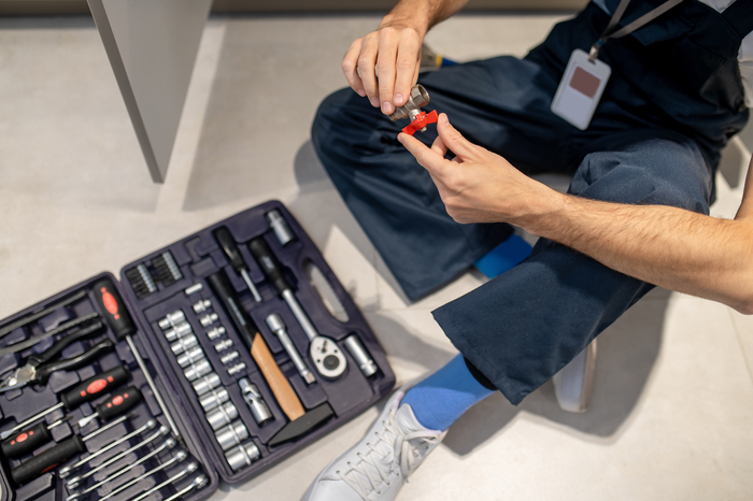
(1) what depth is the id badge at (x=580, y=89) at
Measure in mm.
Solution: 855 mm
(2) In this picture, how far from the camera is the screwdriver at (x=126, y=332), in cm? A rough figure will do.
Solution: 87 cm
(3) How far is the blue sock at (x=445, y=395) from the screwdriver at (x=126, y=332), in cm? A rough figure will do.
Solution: 40 cm
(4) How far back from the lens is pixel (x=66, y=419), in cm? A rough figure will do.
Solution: 83 cm
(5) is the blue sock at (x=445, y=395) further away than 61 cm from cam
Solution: Yes
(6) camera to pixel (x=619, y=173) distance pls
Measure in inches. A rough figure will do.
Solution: 28 in
